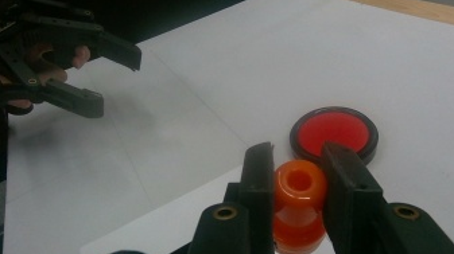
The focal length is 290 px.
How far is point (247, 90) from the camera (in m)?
0.321
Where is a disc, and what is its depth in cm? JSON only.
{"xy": [333, 133], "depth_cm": 23.4}
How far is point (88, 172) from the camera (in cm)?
26.8
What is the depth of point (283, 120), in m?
0.276
